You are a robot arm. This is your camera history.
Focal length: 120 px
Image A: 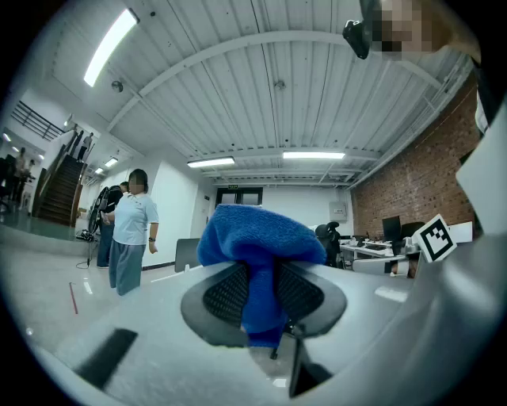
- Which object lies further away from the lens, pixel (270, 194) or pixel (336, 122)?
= pixel (270, 194)
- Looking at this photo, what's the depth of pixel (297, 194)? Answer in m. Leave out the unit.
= 4.07
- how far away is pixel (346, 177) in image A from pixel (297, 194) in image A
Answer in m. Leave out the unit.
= 1.71
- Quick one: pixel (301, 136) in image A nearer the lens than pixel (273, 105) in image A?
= No
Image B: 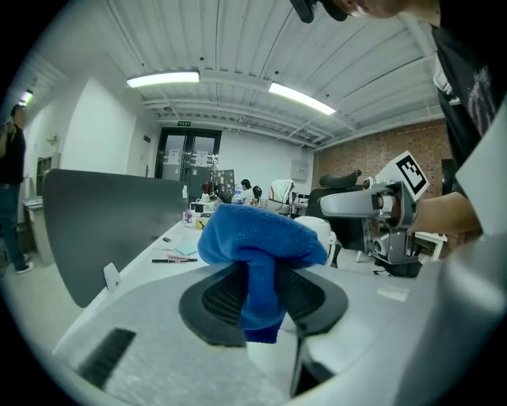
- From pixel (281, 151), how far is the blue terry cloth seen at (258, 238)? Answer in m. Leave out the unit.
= 4.03
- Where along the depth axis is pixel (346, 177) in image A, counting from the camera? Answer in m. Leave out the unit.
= 3.31
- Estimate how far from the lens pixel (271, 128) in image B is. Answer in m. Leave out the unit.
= 3.16
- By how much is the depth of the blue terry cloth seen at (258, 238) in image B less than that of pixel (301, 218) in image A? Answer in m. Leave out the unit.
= 3.73
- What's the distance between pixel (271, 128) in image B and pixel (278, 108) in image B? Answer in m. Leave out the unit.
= 0.86
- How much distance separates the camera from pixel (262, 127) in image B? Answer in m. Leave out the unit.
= 3.13
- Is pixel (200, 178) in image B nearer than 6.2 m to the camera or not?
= Yes
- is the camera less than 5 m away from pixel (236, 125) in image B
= Yes
